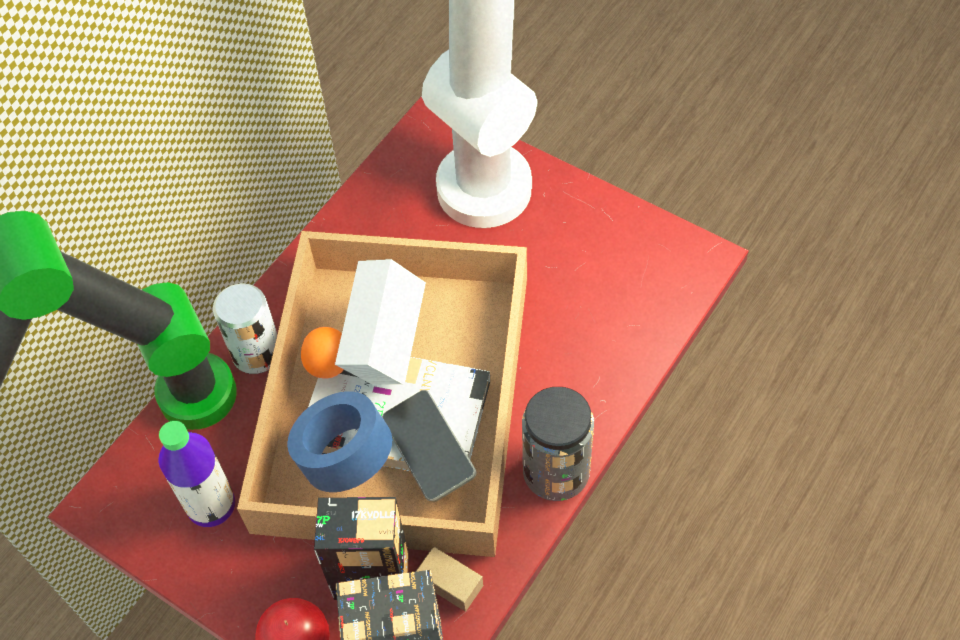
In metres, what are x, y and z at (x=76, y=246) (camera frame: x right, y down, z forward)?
(-0.552, -0.101, 1.741)

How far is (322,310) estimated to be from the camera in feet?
5.606

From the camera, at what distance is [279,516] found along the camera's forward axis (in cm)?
148.7

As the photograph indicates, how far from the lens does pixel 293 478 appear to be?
1.579 metres

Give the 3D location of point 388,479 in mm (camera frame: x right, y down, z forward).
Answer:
(-113, 197, 1574)

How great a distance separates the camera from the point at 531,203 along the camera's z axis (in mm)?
1794

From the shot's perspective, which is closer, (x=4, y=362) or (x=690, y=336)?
(x=4, y=362)

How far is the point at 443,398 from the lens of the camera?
5.242 ft

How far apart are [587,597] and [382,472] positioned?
911 millimetres

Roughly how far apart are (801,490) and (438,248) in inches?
44.32

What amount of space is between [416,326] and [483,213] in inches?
7.37

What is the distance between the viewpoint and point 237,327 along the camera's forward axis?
1.562 meters

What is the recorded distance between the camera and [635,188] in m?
2.864

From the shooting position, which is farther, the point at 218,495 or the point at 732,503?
the point at 732,503

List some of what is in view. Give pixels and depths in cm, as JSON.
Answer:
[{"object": "can", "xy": [246, 327], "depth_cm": 156.5}, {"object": "jar", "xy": [557, 443], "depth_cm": 142.5}]

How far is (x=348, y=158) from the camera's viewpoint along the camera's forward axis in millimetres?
2941

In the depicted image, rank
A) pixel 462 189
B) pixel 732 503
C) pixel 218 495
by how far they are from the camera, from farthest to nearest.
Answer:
1. pixel 732 503
2. pixel 462 189
3. pixel 218 495

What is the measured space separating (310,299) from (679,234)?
0.514m
